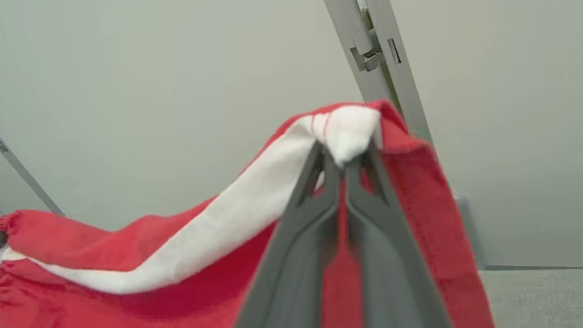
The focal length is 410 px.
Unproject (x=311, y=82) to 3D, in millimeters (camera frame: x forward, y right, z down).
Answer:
(600, 31, -121)

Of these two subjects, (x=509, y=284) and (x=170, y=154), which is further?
(x=170, y=154)

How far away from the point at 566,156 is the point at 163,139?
68.6 centimetres

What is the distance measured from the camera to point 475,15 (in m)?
0.446

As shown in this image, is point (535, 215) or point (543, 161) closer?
point (543, 161)

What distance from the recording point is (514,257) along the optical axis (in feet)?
2.101

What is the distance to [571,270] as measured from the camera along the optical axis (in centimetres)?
33.0

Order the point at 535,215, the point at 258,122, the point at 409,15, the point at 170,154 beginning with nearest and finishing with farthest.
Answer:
the point at 409,15, the point at 535,215, the point at 258,122, the point at 170,154

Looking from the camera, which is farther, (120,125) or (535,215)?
(120,125)

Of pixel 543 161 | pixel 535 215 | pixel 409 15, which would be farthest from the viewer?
pixel 535 215

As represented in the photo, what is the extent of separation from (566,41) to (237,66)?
453 mm

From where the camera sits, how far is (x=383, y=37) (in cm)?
51.0

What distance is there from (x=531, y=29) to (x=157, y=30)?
54.7 cm

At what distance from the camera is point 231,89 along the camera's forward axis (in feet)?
2.201

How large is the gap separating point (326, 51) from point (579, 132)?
34.3 centimetres

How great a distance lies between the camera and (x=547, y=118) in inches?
19.06

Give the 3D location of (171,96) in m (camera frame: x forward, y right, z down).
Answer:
(0.741, -0.213, -0.121)

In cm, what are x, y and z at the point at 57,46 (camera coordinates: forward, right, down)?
(78.6, -44.2, -22.3)

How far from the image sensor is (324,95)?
1.976ft

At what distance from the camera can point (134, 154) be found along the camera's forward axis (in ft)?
2.914

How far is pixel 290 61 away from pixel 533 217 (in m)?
0.424

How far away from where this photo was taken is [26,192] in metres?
1.174

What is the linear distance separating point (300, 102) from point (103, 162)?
1.810 feet
